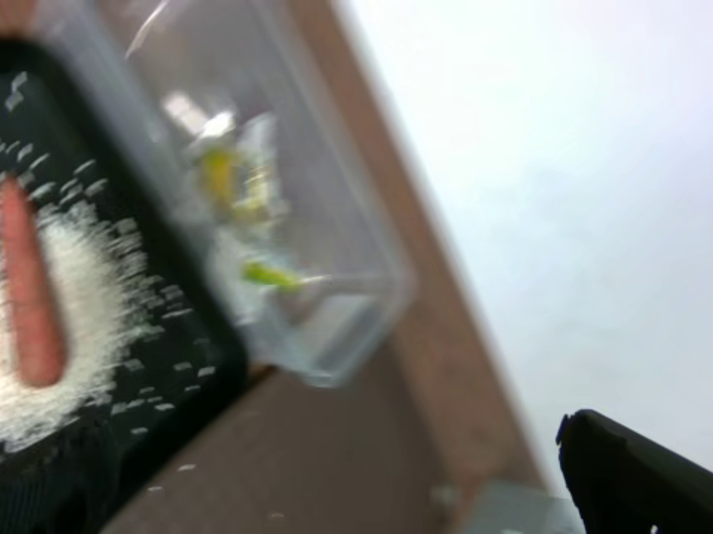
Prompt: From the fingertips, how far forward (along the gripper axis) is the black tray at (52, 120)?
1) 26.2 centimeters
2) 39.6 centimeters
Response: 1

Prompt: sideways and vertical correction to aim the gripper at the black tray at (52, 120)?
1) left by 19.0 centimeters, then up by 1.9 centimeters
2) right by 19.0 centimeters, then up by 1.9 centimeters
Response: 1

